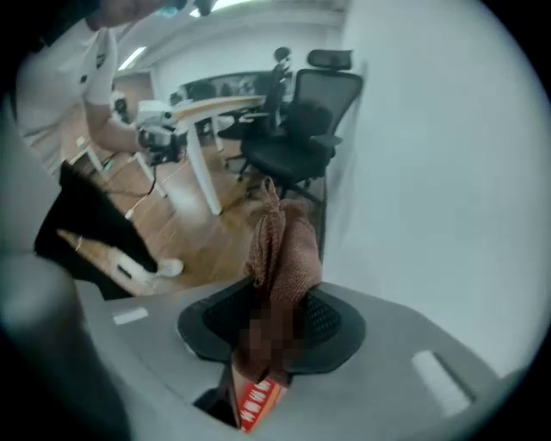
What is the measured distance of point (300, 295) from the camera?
78 mm

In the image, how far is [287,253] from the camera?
0.091m

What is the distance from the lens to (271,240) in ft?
0.308

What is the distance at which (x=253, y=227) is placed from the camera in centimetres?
80.5

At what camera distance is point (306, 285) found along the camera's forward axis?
8.0 cm

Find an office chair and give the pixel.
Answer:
(296,129)

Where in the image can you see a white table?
(212,107)
